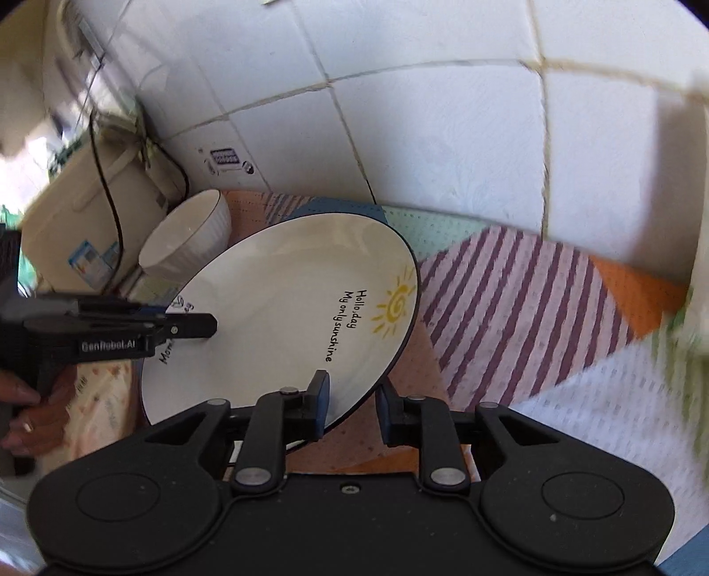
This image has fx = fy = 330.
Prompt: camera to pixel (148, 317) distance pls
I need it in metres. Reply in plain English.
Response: Somewhere near 0.190 m.

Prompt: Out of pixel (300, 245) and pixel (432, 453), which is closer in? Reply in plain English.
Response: That's pixel (432, 453).

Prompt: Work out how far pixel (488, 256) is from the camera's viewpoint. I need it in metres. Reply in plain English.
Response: Approximately 0.209 m.

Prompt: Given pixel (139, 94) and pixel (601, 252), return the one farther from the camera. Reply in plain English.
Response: It would be pixel (139, 94).

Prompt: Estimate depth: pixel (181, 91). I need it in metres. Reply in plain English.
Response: Roughly 0.288 m from the viewpoint.

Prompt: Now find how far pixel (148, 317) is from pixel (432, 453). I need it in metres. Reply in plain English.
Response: ~0.198 m

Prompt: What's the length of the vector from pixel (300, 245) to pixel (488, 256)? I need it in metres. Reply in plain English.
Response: About 0.130 m.

